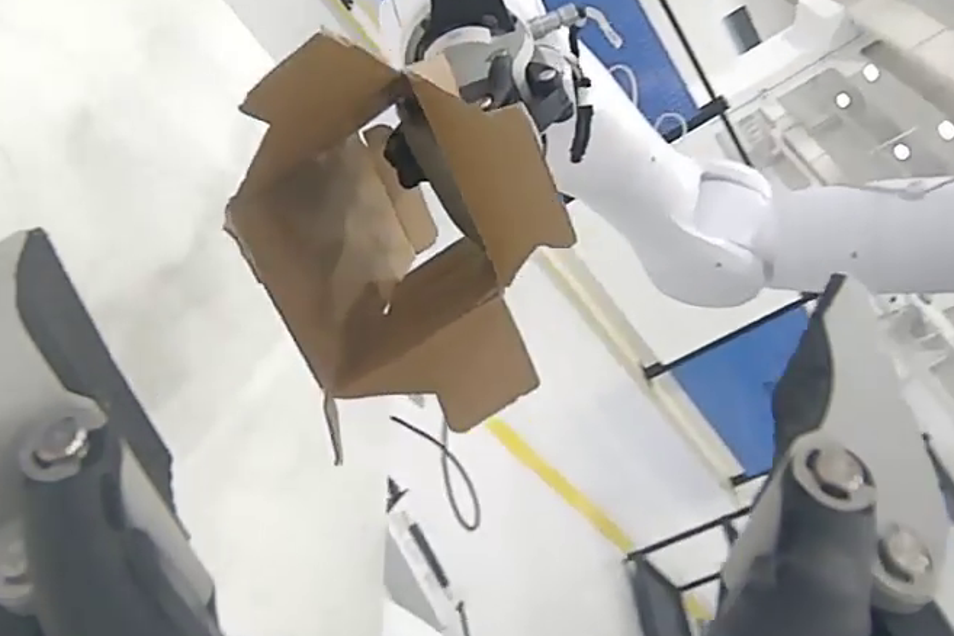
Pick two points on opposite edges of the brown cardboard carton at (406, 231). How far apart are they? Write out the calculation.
True span ≈ 12.5 cm
Edges: (313, 38), (493, 411)
Span in pixels = √((493 − 313)² + (411 − 38)²) = 414 px
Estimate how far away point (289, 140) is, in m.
0.224
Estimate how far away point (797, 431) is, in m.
0.093
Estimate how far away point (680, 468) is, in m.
3.815
